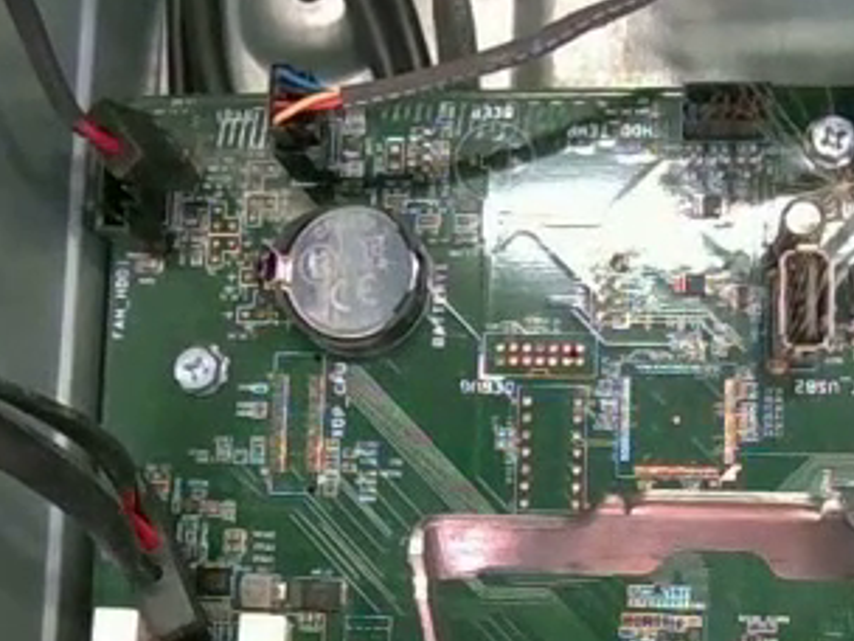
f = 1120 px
**Question:** I'm about to grab the coin battery. How wide is it? (in centimetres) Answer in JSON.
**Answer:** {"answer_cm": 2.2}

**Question:** Can you tell how far the coin battery is from the camera? (in centimetres) Answer in JSON.
**Answer:** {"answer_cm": 16.4}

